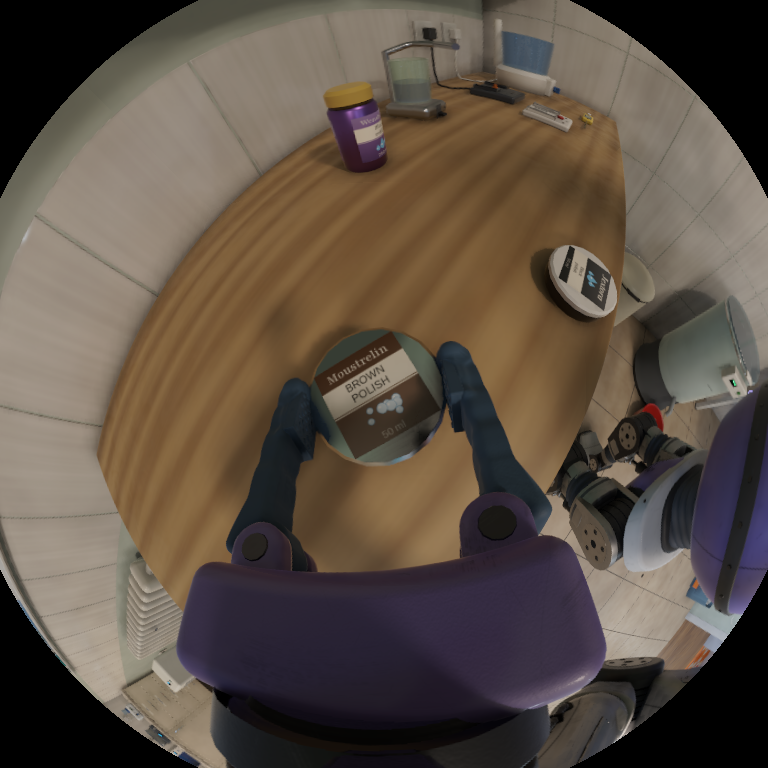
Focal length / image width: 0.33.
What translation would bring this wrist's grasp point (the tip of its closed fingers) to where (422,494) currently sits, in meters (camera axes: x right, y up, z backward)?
(0.031, -0.076, -0.029)

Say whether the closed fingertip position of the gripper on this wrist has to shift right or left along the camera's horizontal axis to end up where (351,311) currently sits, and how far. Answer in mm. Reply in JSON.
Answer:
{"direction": "left", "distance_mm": 21}

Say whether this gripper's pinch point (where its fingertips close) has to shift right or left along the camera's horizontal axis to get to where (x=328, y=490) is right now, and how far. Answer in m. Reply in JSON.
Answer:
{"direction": "left", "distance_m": 0.036}

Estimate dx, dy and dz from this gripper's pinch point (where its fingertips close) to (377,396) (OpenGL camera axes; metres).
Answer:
(0.002, -0.006, 0.011)

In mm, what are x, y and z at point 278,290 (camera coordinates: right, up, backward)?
(-100, 89, -219)

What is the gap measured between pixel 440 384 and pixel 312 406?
0.066 meters

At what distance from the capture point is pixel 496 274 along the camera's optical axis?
18.9 centimetres

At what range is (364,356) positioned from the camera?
13.0cm

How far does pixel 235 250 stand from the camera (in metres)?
0.247

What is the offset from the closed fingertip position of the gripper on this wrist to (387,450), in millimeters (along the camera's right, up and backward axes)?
(7, -31, 16)

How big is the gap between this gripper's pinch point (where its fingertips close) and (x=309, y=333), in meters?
0.097

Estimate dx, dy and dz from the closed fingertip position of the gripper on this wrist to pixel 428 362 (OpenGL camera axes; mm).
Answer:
(27, 11, 11)

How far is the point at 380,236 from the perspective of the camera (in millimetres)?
214

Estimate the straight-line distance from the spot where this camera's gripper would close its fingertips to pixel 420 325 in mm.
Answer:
77

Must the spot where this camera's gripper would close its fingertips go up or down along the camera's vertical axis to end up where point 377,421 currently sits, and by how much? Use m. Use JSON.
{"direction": "down", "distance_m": 0.018}

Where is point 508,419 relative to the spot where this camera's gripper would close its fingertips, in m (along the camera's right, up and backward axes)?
(0.093, -0.025, -0.030)

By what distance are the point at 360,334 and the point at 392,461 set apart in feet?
0.219

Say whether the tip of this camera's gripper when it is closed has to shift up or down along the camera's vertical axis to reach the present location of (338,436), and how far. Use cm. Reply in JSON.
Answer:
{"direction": "down", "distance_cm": 2.6}

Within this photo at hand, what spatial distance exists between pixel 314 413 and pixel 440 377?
2.60 inches

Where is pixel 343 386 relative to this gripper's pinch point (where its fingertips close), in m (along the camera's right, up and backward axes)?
(-0.016, -0.001, 0.007)
